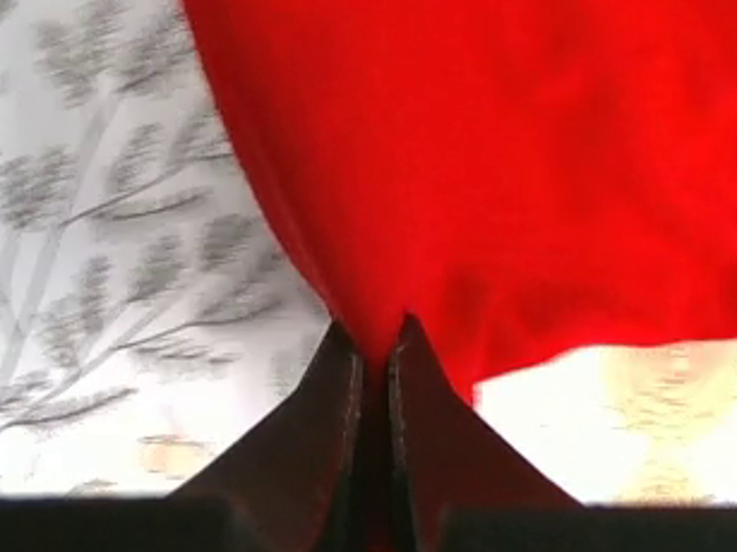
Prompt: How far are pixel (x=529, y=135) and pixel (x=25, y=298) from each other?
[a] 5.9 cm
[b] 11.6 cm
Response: [b] 11.6 cm

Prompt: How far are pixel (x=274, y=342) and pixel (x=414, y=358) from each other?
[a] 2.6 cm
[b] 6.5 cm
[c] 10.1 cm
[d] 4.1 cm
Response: [c] 10.1 cm

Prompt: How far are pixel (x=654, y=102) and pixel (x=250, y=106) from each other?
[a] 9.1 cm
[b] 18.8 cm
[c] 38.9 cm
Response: [a] 9.1 cm

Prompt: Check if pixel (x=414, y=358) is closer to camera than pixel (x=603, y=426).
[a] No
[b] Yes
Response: [b] Yes

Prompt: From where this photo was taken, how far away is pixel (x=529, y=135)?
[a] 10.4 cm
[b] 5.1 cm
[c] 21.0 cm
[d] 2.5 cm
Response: [c] 21.0 cm

